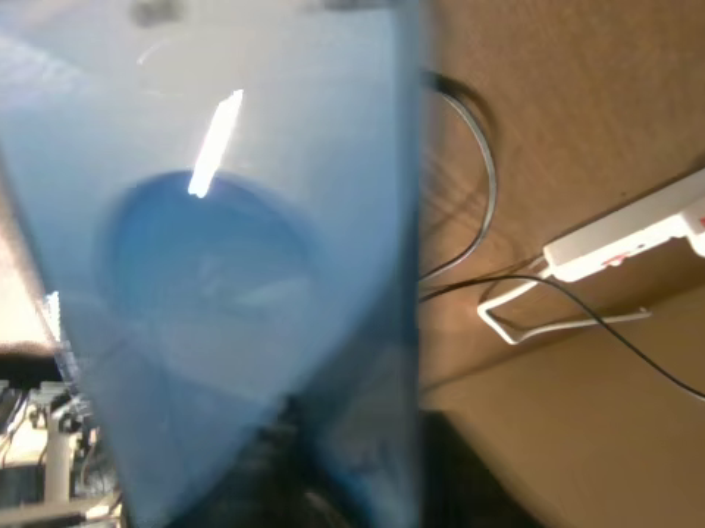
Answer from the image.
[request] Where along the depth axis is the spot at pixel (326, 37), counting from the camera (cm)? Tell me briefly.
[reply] 18.6 centimetres, roughly.
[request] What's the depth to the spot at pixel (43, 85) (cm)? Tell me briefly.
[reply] Roughly 17.6 centimetres.
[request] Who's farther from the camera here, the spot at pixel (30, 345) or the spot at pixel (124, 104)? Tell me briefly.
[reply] The spot at pixel (30, 345), it's more distant.
